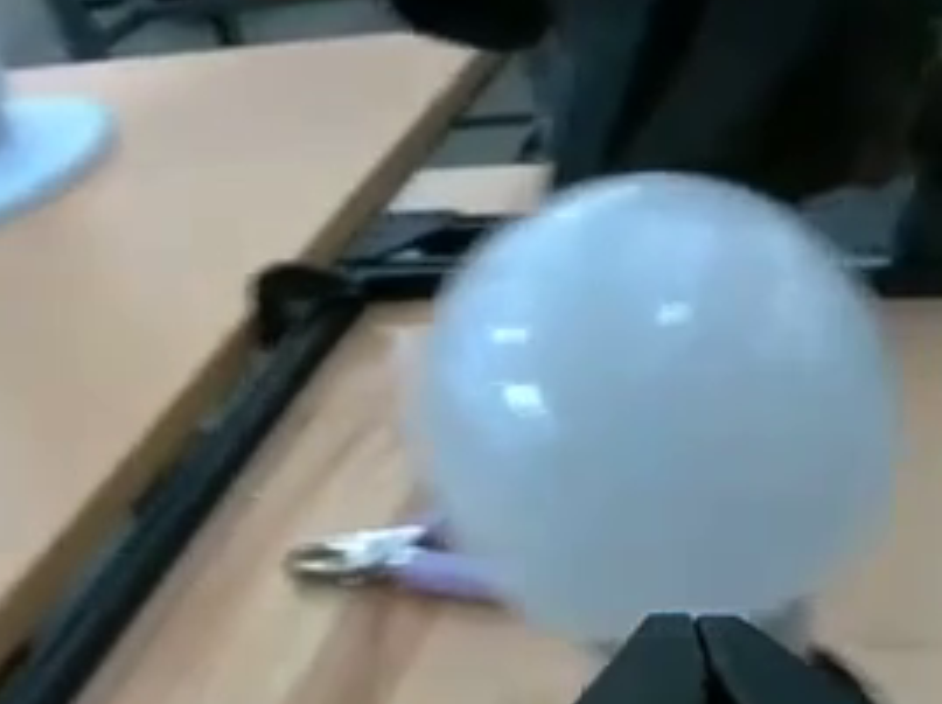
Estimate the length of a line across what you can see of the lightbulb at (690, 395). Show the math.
Actual size ≈ 5.8 cm
Edge pixels: (415, 441), (885, 363)
Size in the image = √((885 - 415)² + (441 - 363)²) = 476 px
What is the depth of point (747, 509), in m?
0.131
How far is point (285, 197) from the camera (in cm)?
87.7
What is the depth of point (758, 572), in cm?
13.5
